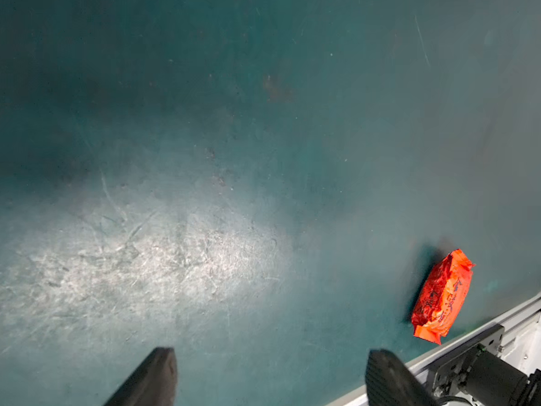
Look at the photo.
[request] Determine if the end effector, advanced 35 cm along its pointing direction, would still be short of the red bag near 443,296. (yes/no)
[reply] no
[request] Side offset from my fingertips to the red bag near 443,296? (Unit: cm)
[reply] Looks like 17.4 cm to the right.
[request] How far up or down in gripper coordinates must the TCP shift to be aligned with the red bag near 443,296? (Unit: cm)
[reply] It's 14.1 cm down in the gripper's frame.
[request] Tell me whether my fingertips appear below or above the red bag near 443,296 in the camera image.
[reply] In the camera image, the fingertips are below the red bag near 443,296.
